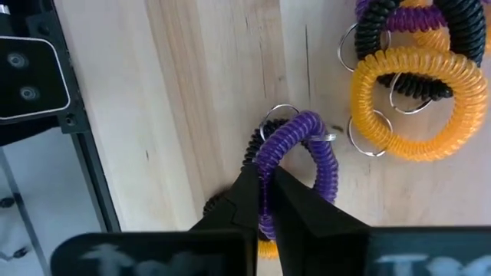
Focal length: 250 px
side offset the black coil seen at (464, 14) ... right 0.07 metres
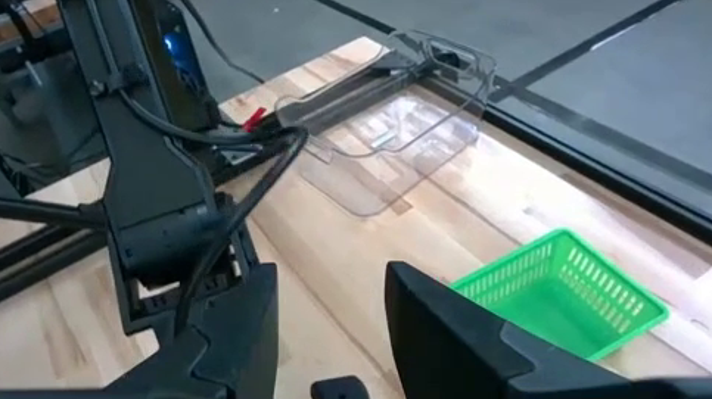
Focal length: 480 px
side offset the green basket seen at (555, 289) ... right 0.25 metres
